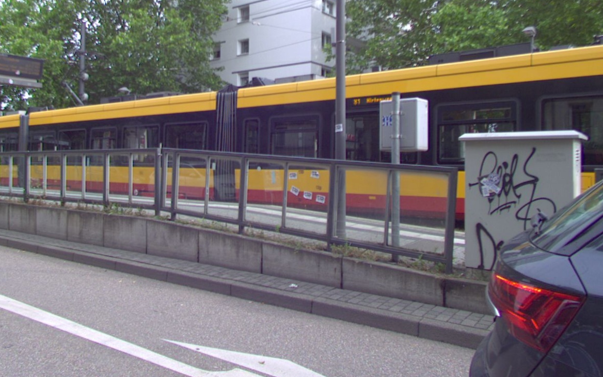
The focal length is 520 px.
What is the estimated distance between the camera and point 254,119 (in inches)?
521

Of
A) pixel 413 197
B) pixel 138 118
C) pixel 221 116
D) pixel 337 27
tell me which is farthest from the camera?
pixel 138 118

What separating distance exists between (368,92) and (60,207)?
22.4 feet

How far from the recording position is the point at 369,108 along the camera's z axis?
1156cm

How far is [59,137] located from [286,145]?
907 cm

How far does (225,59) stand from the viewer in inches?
1721

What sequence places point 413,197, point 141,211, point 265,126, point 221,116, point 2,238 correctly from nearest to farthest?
point 141,211, point 2,238, point 413,197, point 265,126, point 221,116

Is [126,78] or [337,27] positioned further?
[126,78]

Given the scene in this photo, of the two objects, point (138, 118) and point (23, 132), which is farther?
point (23, 132)

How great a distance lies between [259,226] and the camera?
237 inches

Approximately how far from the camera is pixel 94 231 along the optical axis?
7.53 m

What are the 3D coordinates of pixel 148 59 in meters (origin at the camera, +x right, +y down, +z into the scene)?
(-10.26, -8.43, 33.25)

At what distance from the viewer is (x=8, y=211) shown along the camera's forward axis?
9049 millimetres

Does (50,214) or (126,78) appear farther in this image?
(126,78)

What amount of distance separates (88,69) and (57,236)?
36177mm

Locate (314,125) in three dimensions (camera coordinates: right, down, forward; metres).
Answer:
(0.34, -1.73, 14.72)

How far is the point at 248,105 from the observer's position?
526 inches

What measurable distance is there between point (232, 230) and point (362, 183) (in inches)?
231

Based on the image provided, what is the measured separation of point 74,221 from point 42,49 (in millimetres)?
29367

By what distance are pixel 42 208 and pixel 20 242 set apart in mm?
683

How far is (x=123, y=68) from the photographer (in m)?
36.6

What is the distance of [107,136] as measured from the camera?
20195 millimetres

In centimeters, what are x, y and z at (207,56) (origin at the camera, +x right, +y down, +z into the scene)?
(-832, -1144, 4470)
